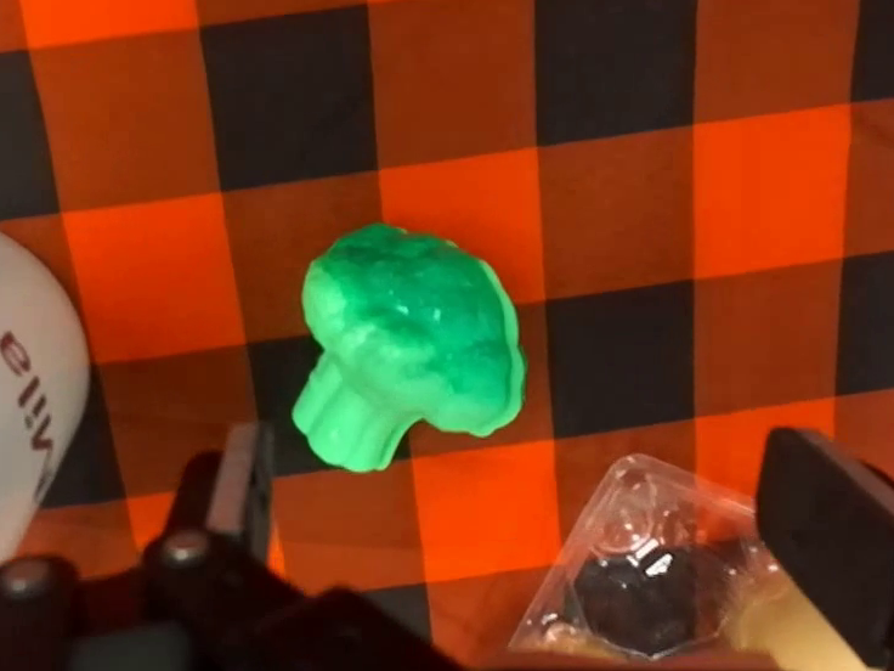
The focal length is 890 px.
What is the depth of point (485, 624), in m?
0.269
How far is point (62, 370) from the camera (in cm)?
20.8
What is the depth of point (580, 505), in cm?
25.8
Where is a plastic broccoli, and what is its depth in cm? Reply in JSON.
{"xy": [409, 314], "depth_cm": 19.3}
